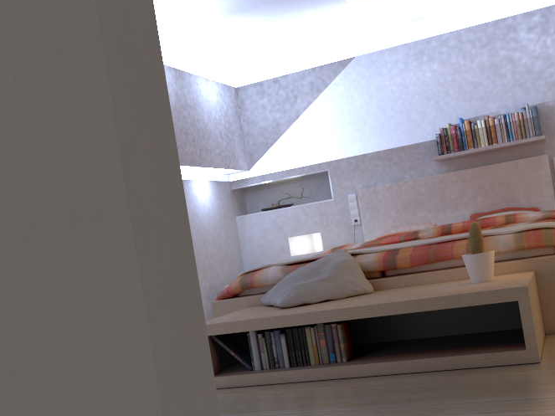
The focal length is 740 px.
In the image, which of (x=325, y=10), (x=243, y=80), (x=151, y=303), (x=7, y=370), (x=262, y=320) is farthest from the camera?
(x=243, y=80)

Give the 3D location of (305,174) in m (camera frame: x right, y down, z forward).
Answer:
(0.27, -0.32, 7.12)

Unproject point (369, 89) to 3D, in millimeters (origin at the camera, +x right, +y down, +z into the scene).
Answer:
(840, -1077, 6889)

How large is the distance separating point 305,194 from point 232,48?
1.68 metres

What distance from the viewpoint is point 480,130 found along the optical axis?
634 centimetres

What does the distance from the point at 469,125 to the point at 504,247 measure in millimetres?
2908

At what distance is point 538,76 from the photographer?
20.9 ft

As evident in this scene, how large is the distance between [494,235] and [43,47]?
292 centimetres

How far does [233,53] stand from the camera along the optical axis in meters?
6.79

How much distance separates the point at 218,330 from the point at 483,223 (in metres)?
2.75

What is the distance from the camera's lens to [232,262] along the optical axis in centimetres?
713

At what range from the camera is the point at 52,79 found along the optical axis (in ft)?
4.43

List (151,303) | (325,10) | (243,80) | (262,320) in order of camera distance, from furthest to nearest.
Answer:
1. (243,80)
2. (325,10)
3. (262,320)
4. (151,303)

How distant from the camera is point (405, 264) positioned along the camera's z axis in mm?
3819

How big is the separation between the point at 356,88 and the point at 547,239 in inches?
142

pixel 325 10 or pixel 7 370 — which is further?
pixel 325 10

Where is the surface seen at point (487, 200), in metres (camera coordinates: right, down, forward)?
(1.79, -0.06, 6.43)

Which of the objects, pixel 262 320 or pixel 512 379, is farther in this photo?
pixel 262 320

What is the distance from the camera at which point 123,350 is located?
1304 millimetres

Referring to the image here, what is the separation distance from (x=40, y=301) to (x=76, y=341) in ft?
0.35

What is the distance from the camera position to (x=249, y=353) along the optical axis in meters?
3.56

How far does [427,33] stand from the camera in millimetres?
6695

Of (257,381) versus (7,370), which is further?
(257,381)
